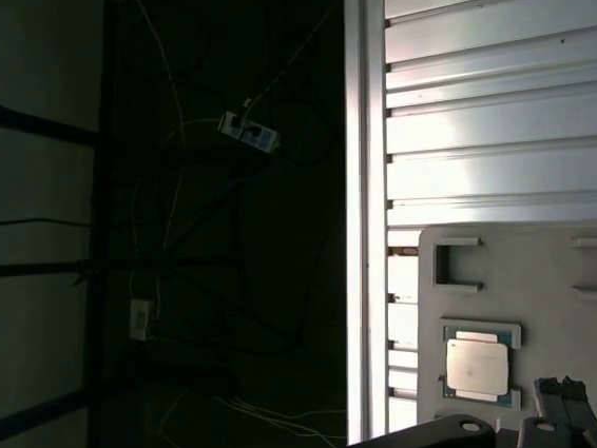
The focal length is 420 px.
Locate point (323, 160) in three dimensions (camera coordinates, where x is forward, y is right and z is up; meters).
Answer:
(1.228, 0.073, 0.184)

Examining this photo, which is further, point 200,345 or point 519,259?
point 200,345

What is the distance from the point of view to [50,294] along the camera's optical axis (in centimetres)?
148.3

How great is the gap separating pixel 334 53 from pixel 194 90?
51.6 centimetres

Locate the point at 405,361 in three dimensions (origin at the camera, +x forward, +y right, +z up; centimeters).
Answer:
(32.1, 8.4, -10.7)

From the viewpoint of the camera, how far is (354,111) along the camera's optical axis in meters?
0.344

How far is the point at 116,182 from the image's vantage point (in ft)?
5.254

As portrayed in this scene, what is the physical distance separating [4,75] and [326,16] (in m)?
1.033

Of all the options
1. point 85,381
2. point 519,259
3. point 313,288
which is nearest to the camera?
point 519,259

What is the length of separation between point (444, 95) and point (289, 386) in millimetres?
1089

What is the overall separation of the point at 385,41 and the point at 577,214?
0.645ft

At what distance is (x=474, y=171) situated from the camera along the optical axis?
311 mm

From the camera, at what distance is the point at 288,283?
125.2 cm

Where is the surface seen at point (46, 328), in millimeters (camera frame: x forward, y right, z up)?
(1471, -882, -367)

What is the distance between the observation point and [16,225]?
1375 mm

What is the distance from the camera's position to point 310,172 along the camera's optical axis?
48.95 inches

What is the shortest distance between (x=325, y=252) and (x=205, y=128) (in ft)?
1.984

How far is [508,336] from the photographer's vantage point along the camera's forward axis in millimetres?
272

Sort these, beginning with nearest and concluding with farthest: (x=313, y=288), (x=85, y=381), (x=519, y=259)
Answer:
(x=519, y=259)
(x=313, y=288)
(x=85, y=381)

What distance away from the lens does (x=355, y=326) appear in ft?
1.095

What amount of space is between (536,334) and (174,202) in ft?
4.401

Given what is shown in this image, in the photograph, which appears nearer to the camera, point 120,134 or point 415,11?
point 415,11

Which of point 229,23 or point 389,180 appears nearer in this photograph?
point 389,180
